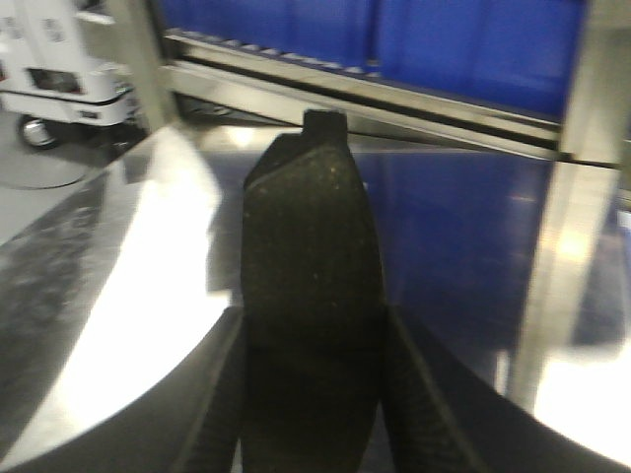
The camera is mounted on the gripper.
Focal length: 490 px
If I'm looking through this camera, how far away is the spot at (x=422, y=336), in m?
0.100 meters.
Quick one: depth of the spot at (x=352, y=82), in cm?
69.8 centimeters.
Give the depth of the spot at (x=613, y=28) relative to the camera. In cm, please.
49.7 centimeters.
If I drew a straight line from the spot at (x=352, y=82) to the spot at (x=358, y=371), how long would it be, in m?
0.630 meters.
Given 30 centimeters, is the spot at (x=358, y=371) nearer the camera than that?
Yes.
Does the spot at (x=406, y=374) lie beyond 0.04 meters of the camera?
Yes.
